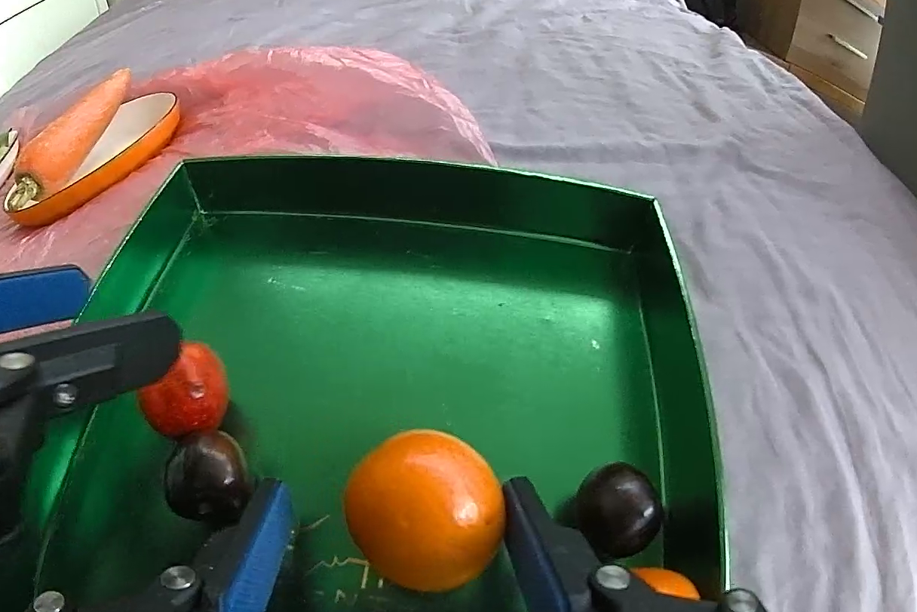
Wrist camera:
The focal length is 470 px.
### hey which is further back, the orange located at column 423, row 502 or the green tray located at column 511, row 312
The green tray

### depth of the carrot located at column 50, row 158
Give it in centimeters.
25.3cm

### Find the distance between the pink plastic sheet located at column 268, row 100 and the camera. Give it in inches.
10.5in

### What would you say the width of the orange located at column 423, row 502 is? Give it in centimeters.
3.8cm

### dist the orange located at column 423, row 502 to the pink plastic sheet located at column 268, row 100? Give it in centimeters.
27.9cm

